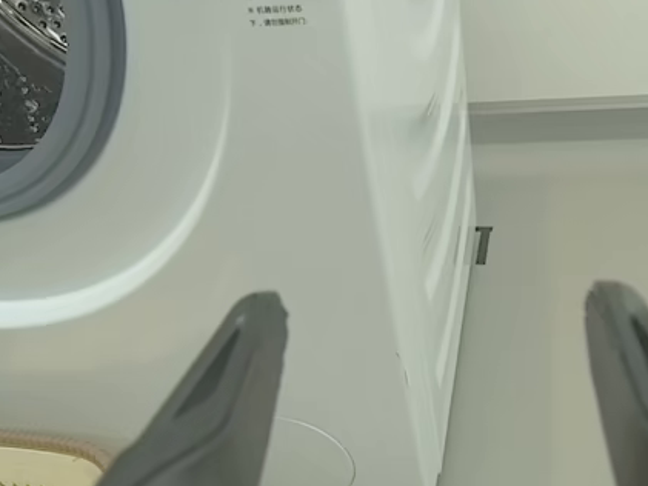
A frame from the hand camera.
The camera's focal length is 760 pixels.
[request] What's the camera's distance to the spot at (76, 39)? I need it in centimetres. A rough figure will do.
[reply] Approximately 42 centimetres.
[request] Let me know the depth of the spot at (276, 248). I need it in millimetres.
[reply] Approximately 454 millimetres.
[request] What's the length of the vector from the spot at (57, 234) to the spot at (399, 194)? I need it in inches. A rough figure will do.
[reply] Approximately 9 inches.
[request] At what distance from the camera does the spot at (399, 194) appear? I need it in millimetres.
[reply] Approximately 456 millimetres.
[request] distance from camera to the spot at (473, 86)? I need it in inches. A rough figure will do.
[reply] Approximately 41 inches.
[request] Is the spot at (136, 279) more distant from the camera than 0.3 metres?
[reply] Yes.
